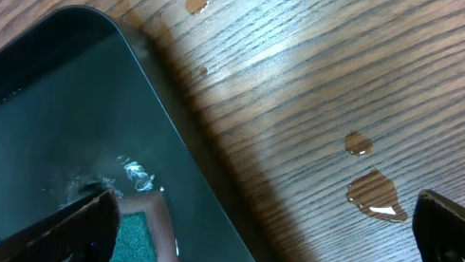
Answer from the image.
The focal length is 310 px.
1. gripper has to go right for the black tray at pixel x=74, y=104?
no
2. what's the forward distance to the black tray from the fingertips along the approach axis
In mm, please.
94 millimeters
